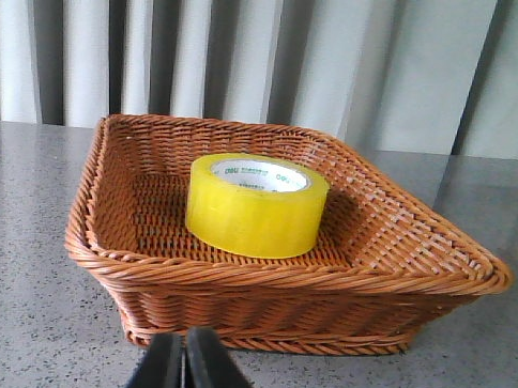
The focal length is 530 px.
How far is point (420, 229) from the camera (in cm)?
36.6
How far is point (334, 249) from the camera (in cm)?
44.9
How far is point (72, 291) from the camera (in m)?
0.364
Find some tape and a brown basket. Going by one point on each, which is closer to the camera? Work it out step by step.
Tape: at (254, 205), depth ≈ 38.5 cm
Brown basket: at (320, 307), depth ≈ 29.2 cm
Comparison: 29.2 < 38.5
Answer: brown basket
